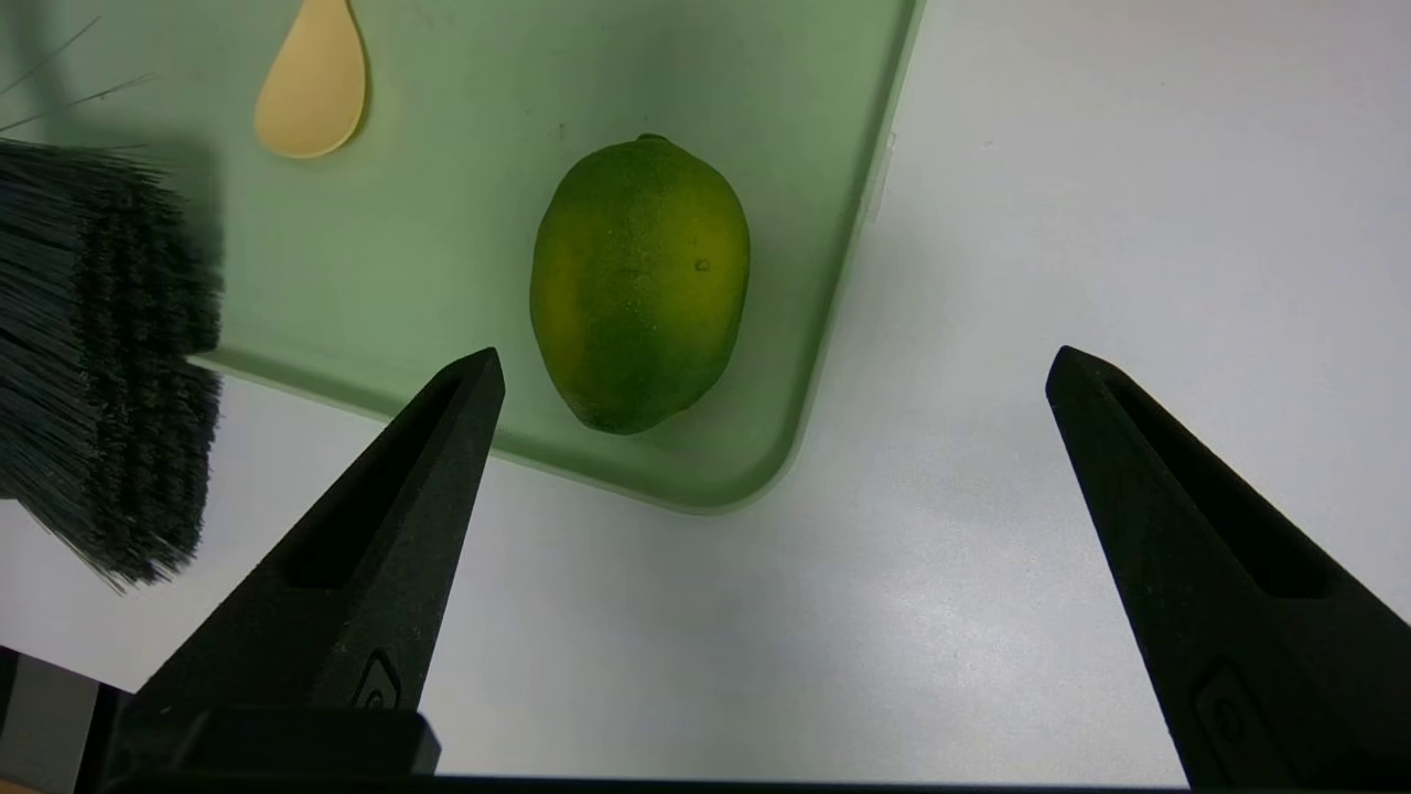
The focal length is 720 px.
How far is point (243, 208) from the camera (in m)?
0.264
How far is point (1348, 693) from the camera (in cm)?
6.0
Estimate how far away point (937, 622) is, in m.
0.241
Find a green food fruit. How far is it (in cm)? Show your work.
Pixel: (639, 279)
Opposite edges: (625, 434), (652, 136)
Size in the image = sqrt((652 - 625)^2 + (434 - 136)^2) = 299 px
Real size: about 8.2 cm
Depth = focal length * real size / size in the image = 720 * 8.2 / 299 = 19.7 cm
